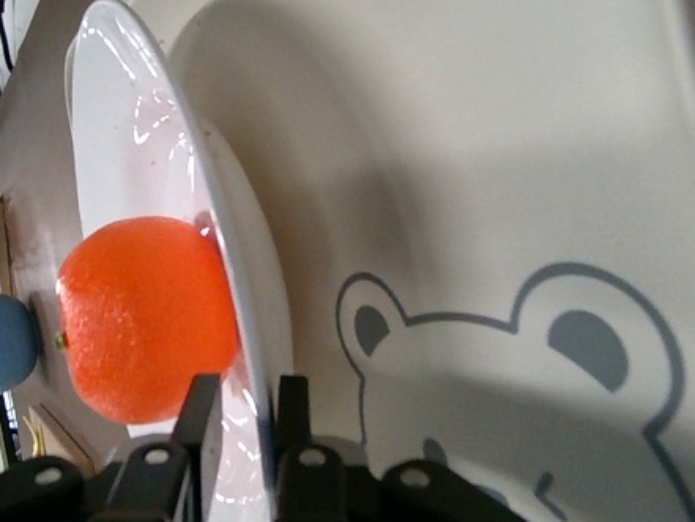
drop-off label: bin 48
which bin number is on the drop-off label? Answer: bin 48
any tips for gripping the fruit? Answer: Close the jaws gently around its middle so the skin doesn't get bruised.
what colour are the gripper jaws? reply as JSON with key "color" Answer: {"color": "black"}
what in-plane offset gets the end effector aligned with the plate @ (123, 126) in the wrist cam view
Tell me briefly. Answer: Translate 6.4 cm to the left and 7.5 cm up.
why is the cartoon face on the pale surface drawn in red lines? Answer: It isn't, the lines are grey.
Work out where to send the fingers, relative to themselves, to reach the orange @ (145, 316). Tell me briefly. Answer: Roughly 3.6 cm to the left, 1.5 cm up and 3.8 cm forward.
